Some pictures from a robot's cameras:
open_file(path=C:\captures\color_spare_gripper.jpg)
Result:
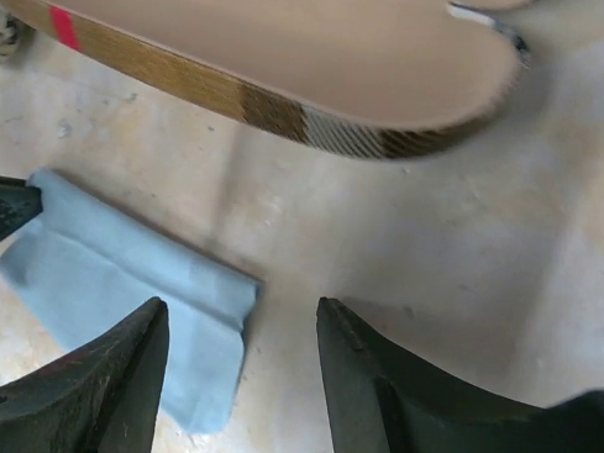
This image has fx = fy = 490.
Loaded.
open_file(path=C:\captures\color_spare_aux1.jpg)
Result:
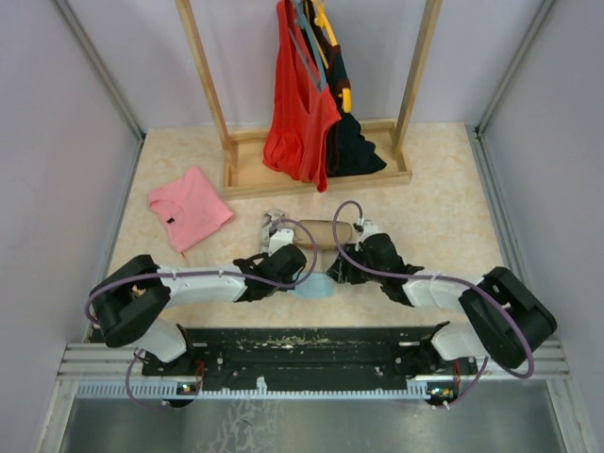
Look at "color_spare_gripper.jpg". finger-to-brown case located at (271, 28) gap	89 mm
